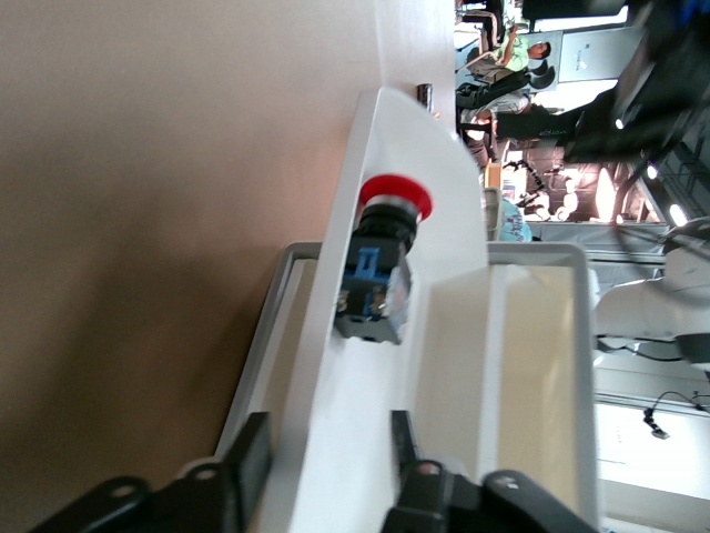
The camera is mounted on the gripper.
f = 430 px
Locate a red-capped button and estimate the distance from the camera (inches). (381, 250), 7.3 inches
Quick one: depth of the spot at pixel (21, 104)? It's about 8.2 inches away.
